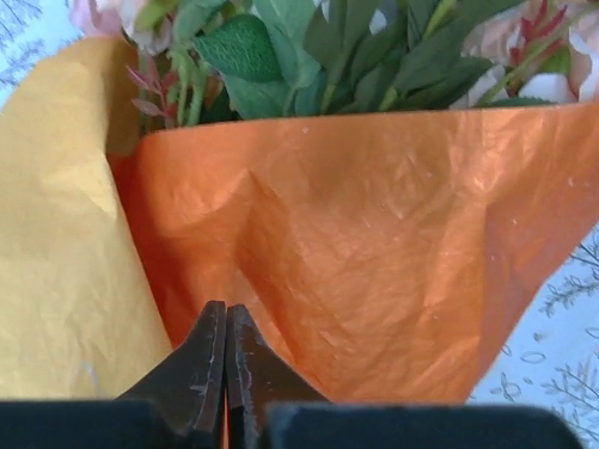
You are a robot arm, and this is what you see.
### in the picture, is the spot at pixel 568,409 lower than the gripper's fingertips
yes

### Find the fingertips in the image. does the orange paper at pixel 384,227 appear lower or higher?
higher

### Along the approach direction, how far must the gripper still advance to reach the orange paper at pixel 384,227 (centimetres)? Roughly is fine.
4cm

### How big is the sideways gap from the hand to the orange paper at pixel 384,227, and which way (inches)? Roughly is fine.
right: 2in

